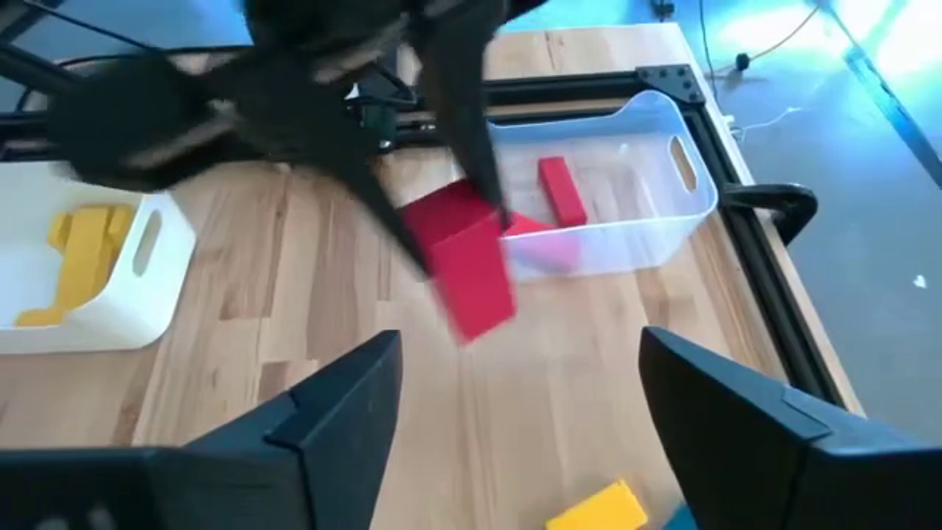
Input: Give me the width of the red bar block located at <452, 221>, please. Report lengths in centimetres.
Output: About 2.8 centimetres
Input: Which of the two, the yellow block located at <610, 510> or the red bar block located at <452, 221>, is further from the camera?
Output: The yellow block
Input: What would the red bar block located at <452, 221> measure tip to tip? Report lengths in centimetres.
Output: About 6.1 centimetres
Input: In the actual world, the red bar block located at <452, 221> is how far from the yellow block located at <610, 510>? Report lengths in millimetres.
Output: About 241 millimetres
